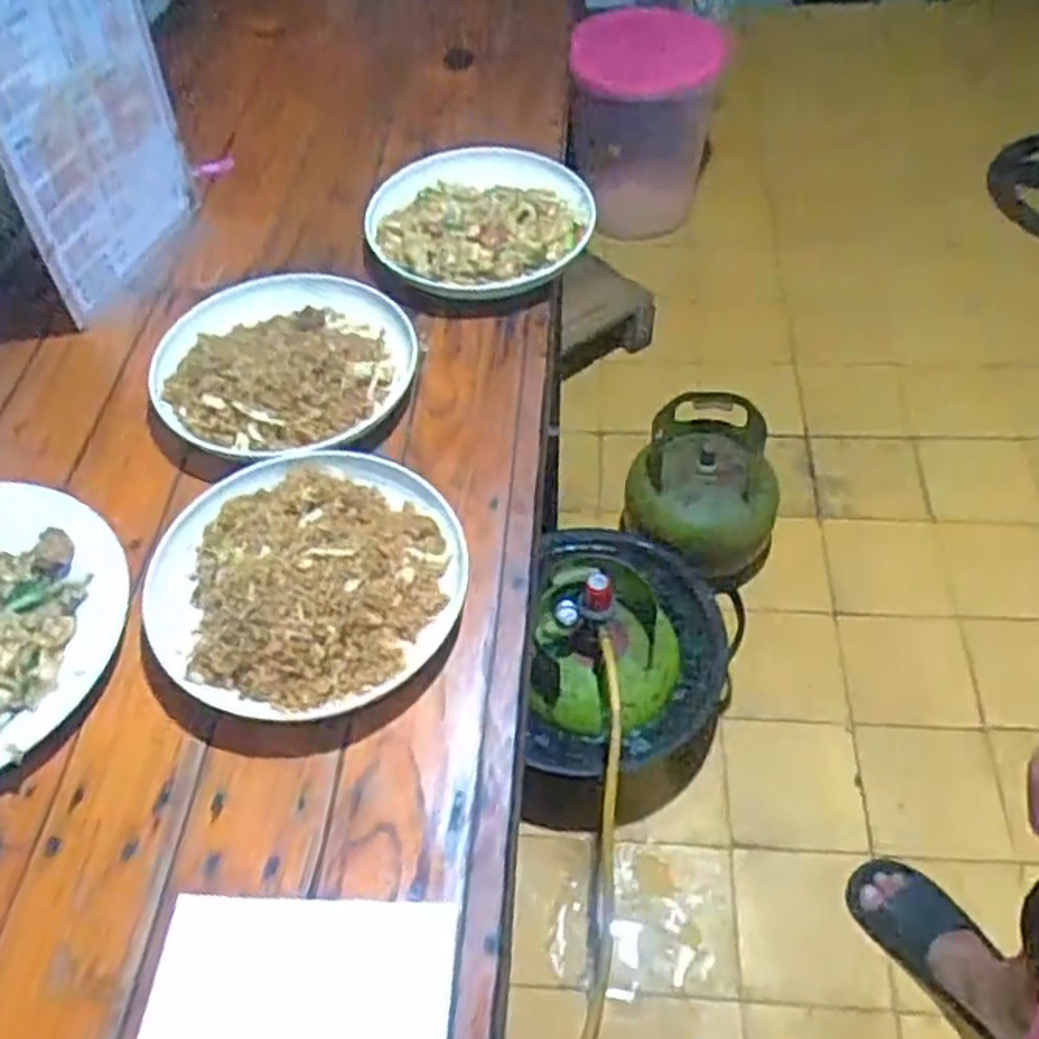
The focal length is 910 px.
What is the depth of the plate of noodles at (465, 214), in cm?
88.4
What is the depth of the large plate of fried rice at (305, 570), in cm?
63.4
